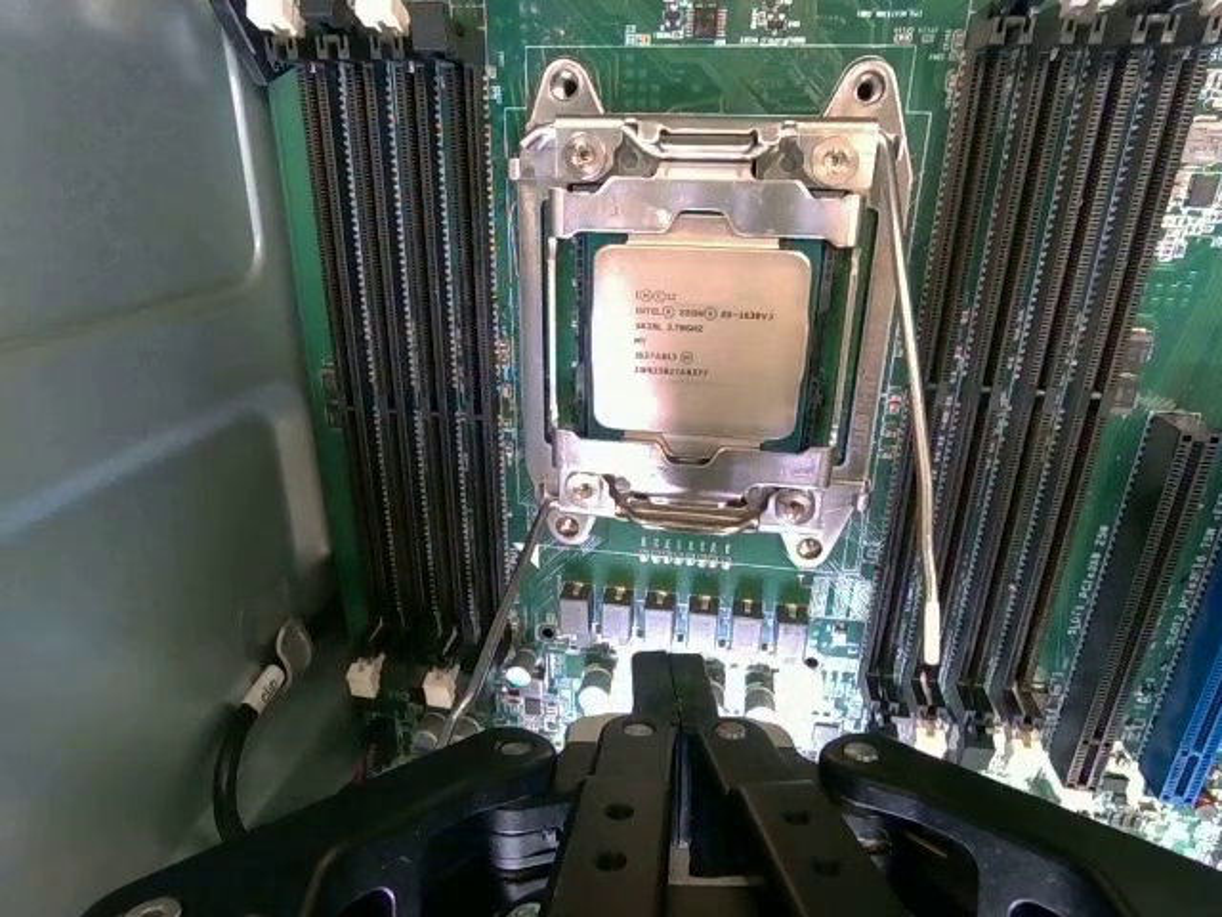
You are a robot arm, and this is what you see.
Teleop here, how wide is the cpu located at (x=699, y=339) so I can set the jaws? Roughly is fine.
4cm.
Checking: how far is the cpu located at (x=699, y=339) from my camera right now? Roughly is fine.
15cm.
Along the viewing direction, how far away is the green board located at (x=573, y=41)? Roughly is fine.
14cm.
